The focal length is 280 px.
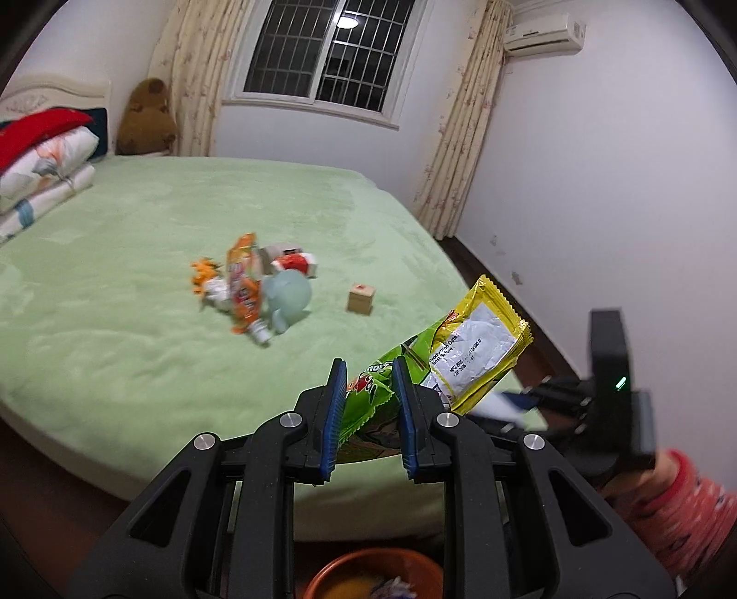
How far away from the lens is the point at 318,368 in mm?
323

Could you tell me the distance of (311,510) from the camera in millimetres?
228

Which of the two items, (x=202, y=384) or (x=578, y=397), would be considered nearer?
(x=578, y=397)

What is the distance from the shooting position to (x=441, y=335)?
0.456ft

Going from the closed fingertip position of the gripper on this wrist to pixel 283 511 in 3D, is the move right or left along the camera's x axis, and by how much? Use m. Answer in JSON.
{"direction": "left", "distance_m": 0.020}

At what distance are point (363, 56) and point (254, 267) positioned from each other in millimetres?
2680

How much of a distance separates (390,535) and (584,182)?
181.7 cm

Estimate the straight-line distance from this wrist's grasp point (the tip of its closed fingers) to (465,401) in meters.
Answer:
0.051

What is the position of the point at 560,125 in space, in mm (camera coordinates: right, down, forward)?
(1251, -1152, 1292)

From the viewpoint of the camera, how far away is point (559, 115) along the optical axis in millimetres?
1278

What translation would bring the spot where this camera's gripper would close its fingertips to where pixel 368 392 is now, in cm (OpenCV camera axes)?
(-0.1, 0.5, -1.4)

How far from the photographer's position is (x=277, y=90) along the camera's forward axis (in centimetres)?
193.4

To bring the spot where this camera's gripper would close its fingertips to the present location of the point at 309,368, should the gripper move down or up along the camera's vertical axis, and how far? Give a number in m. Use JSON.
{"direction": "down", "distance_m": 0.045}

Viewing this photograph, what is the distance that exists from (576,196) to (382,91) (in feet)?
6.271

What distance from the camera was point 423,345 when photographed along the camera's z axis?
14.0 centimetres

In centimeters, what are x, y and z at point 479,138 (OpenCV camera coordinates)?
(94.2, -140.9, 205.8)

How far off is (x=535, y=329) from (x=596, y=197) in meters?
0.881

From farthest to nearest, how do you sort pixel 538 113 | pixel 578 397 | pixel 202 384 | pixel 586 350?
1. pixel 538 113
2. pixel 586 350
3. pixel 202 384
4. pixel 578 397

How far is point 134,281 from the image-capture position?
35.7cm

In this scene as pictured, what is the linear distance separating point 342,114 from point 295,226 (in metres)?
1.870

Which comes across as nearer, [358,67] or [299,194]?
[299,194]

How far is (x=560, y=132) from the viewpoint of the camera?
1.305 meters

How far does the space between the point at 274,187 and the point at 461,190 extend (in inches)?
72.91

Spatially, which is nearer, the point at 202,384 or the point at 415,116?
the point at 202,384

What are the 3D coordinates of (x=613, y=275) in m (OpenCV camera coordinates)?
(1.228, -0.126, 1.043)

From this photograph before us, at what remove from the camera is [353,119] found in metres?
2.024

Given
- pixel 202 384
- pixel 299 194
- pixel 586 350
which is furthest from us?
pixel 586 350
